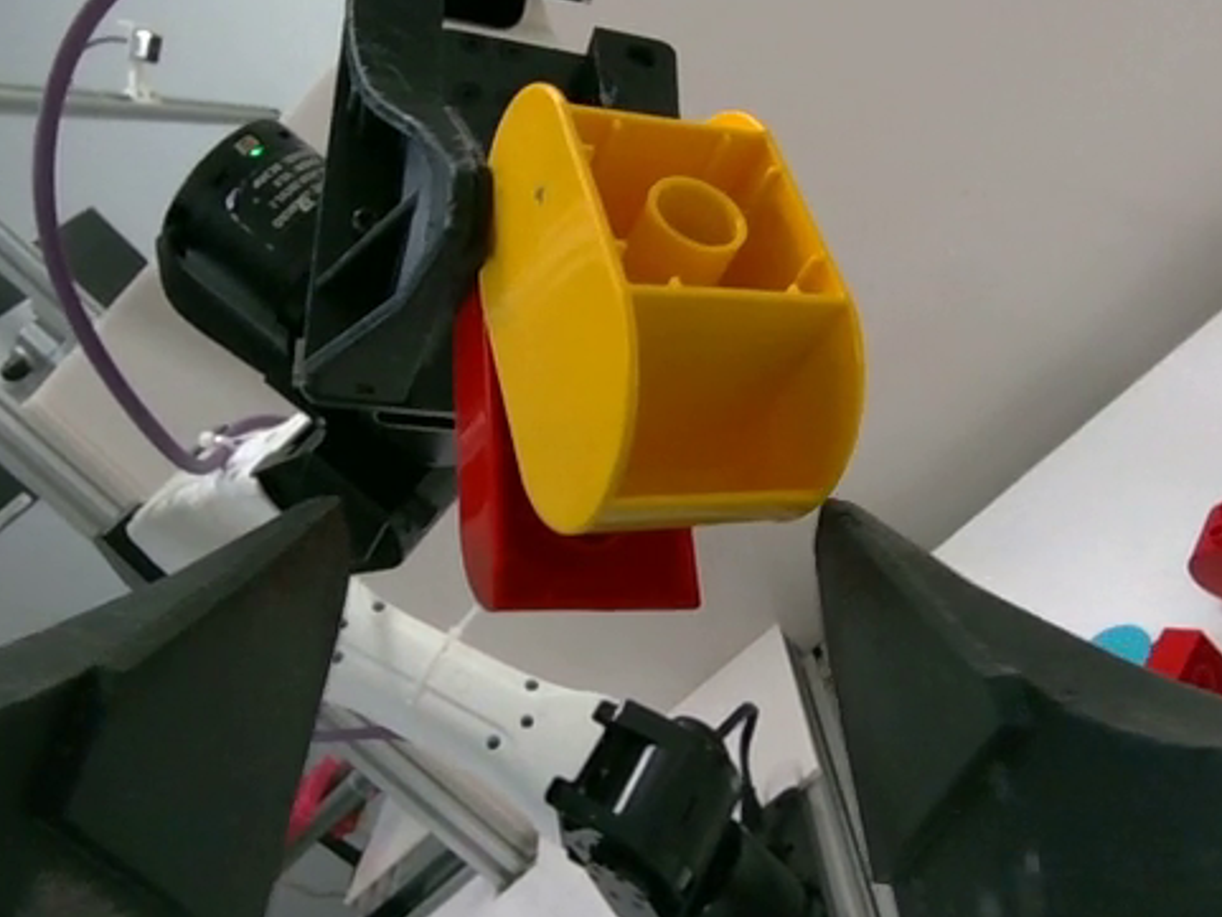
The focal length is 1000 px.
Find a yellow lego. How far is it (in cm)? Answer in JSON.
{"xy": [664, 295], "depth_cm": 10.8}
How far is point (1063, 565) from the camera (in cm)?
58.8
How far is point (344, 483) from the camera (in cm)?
33.8
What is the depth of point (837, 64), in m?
0.704
